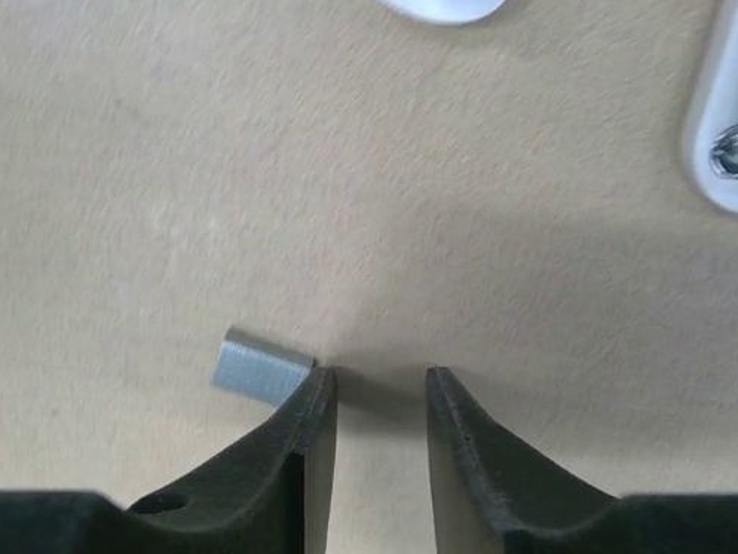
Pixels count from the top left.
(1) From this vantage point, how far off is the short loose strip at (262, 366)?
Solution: 5.9 inches
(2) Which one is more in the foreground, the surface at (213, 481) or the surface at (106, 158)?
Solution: The surface at (213, 481)
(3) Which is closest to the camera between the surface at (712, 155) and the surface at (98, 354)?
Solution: The surface at (712, 155)
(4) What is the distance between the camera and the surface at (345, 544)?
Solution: 6.7 inches
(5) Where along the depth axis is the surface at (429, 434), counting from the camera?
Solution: 5.2 inches
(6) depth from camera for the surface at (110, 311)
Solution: 5.9 inches
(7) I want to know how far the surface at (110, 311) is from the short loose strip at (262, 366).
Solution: 1.4 inches
